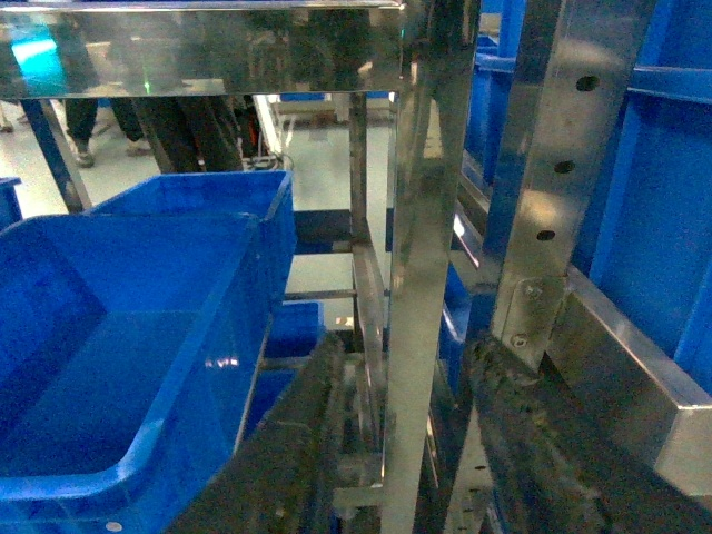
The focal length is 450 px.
From where the picture was taken, the spot at (562, 165) is about 27.4 cm away.
Relative to the spot at (477, 389), the spot at (287, 224) is further back by 82.1 cm.
In camera coordinates, the spot at (502, 401) has a depth of 8.1 cm.
Between the spot at (512, 284) and the spot at (320, 36), the nearer to the camera turns out to be the spot at (320, 36).
The spot at (247, 268) appears at a camera distance of 55.6 cm.
Measured in 3D, the distance from the spot at (477, 389) to the spot at (502, 401) is 1.5 cm.
